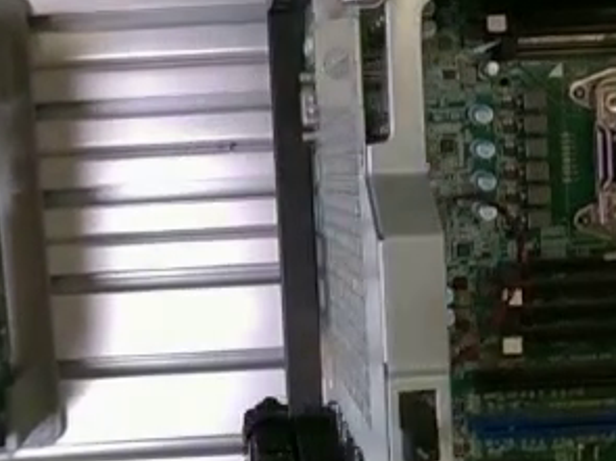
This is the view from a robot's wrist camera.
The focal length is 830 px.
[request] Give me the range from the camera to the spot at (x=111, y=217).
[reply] ~0.369 meters
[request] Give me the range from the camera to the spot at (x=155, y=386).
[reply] ~0.375 meters
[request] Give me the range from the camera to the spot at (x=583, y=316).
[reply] ~0.373 meters
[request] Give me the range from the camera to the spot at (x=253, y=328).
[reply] ~0.377 meters
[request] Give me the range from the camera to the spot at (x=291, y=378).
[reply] ~0.366 meters
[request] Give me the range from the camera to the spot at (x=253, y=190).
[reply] ~0.373 meters
